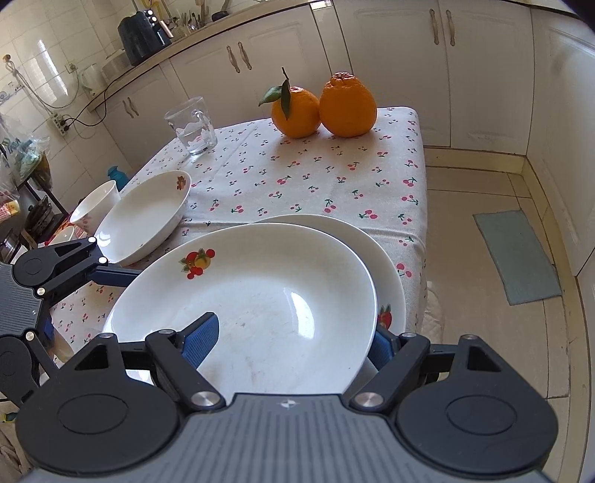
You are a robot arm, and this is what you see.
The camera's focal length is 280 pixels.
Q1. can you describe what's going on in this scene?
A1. a black gripper with blue pads is at a white dish with a fruit design, in a kitchen with white cabinets. the table has a patterned white cloth with more white dishes, a clear glass vessel and two oranges on it. there's a tiled floor with a grey-green mat off to the right, and a dark appliance on the counter at the back.

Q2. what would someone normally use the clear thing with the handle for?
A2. it looks like a glass mug or jug, so it's normally used for holding or pouring drinks.

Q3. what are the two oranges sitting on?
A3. they're on the table, on top of the white cloth with the small red print.

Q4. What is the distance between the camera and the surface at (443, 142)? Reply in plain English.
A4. Looks like 96.3 cm.

